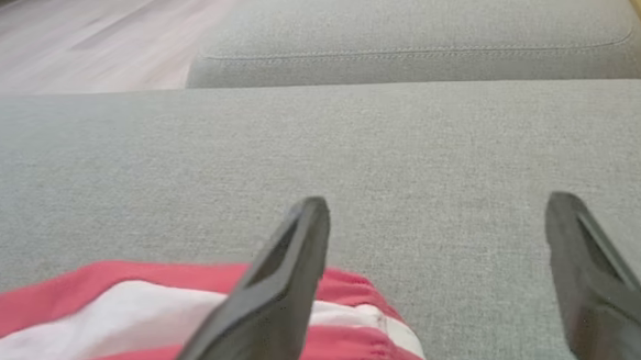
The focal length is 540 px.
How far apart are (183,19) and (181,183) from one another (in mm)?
1839

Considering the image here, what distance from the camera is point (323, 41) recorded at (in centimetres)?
62.6

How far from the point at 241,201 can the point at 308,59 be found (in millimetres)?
351

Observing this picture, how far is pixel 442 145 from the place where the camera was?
31.4 cm

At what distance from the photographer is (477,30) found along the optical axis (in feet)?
1.866

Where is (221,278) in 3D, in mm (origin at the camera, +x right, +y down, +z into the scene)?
(-31, 32, 188)

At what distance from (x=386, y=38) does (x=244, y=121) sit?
0.260m

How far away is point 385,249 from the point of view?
24.8 centimetres

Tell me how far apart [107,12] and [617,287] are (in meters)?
2.476

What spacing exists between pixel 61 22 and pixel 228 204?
226.9cm

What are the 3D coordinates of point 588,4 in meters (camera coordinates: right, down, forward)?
(0.305, -0.203, 0.574)

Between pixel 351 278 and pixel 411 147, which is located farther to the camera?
pixel 411 147

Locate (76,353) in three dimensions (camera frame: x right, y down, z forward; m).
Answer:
(-0.068, 0.050, 0.172)

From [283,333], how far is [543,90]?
33.9cm

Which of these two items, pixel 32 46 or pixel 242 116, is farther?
pixel 32 46

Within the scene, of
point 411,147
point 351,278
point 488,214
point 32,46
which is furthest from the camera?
point 32,46

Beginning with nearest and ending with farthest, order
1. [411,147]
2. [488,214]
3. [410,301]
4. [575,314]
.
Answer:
[575,314] → [410,301] → [488,214] → [411,147]

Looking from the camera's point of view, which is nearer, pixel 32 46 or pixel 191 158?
pixel 191 158

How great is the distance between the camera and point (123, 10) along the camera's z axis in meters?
2.293

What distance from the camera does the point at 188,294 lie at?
17.6 centimetres

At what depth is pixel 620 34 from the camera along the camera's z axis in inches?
21.10

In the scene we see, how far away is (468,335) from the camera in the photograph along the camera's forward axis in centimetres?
20.1

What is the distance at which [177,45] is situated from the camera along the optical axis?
1.807 metres
